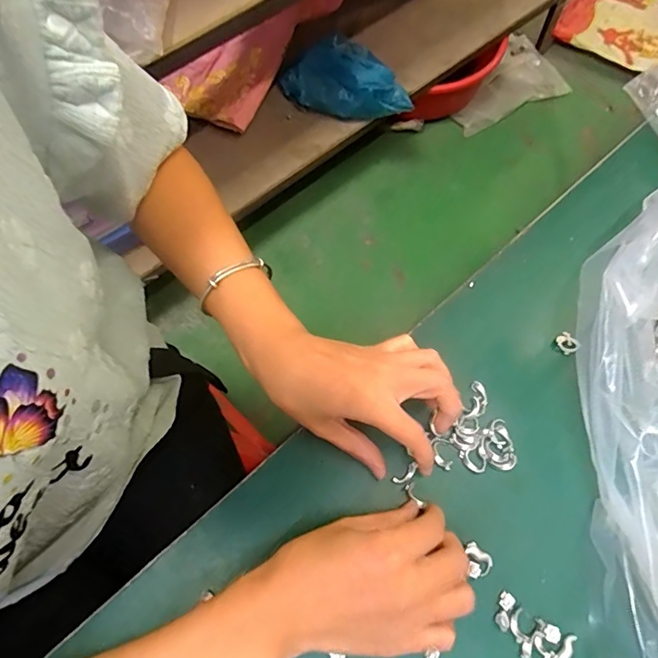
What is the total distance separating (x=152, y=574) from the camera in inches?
12.40

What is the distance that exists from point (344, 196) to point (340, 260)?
0.195m

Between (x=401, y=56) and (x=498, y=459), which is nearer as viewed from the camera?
(x=498, y=459)

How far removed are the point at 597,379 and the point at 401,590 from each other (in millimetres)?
167

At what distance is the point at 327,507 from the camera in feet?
1.076

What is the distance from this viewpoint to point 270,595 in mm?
251

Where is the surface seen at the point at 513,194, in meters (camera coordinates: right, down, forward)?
(0.488, -0.357, 1.234)

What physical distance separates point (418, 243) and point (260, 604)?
1106mm

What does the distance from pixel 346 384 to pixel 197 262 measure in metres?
0.152

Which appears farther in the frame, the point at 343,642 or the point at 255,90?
the point at 255,90

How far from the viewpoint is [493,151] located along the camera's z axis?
4.193 feet

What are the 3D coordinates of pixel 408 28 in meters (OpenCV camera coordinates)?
(0.204, -0.767, 1.198)

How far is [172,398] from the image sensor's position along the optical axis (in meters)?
0.467

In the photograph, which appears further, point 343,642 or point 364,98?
point 364,98

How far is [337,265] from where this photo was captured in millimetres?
1229

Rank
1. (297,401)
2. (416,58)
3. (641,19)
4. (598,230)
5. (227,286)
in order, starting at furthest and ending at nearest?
(641,19) → (416,58) → (598,230) → (227,286) → (297,401)

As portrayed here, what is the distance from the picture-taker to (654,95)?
408 mm

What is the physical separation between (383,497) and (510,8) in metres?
1.325

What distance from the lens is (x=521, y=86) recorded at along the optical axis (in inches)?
53.51

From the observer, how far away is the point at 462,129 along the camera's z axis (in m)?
1.313

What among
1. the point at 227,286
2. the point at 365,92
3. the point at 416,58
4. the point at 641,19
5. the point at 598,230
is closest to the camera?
the point at 227,286

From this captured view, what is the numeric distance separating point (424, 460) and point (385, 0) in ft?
4.437

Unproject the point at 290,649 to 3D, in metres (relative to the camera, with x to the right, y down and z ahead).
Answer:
(-0.020, 0.168, 0.249)
